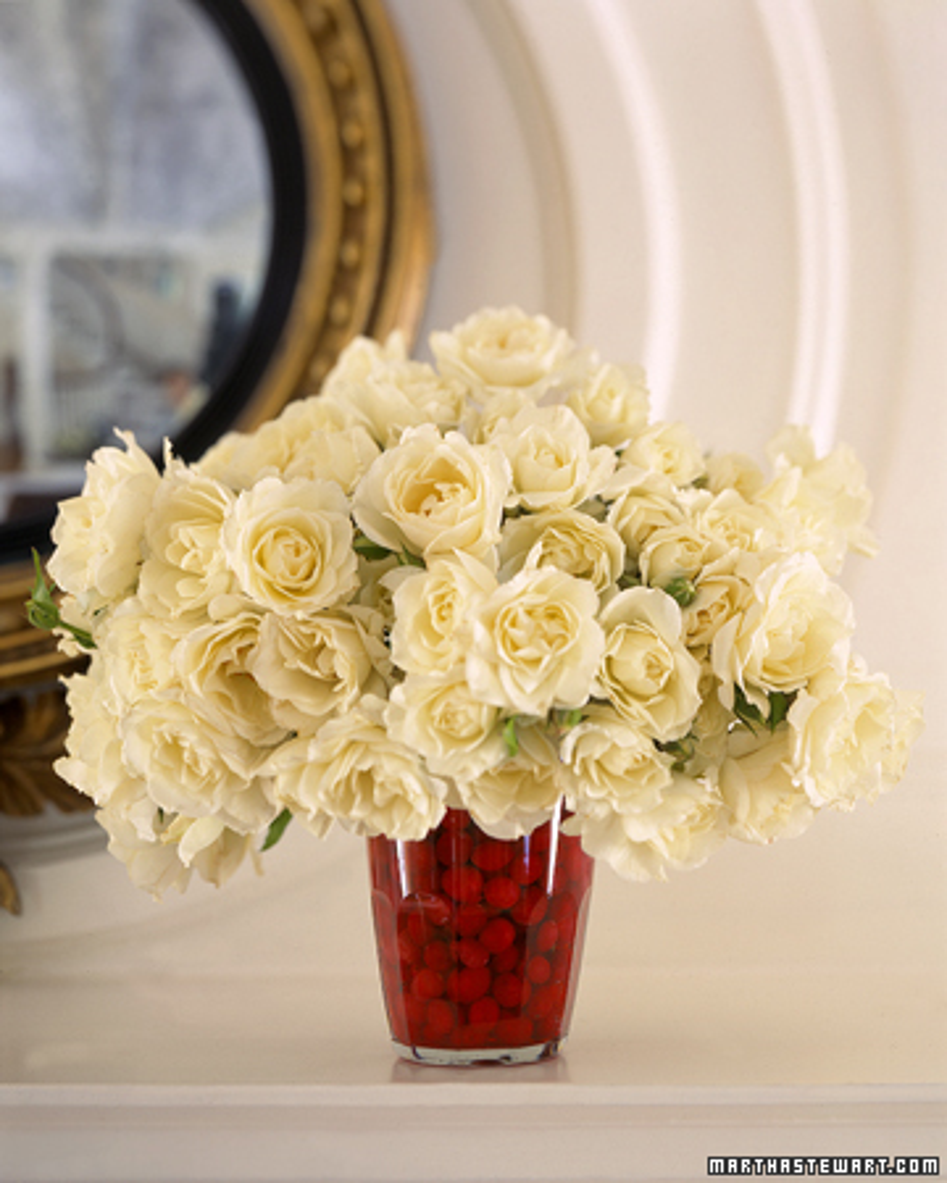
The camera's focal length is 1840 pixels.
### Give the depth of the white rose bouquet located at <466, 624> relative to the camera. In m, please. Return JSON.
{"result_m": 0.658}

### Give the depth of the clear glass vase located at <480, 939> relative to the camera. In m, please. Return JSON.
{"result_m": 0.747}

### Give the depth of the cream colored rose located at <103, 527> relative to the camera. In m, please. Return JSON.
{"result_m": 0.715}

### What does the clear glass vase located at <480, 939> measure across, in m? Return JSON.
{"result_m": 0.083}

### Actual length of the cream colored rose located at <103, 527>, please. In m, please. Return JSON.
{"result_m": 0.070}

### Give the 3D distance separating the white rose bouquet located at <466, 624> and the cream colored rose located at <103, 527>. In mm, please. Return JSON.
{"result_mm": 157}

